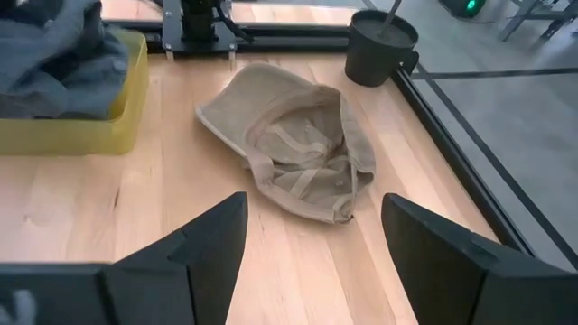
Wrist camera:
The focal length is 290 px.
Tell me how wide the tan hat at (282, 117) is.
0.160 meters
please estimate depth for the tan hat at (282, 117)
Roughly 0.454 meters.
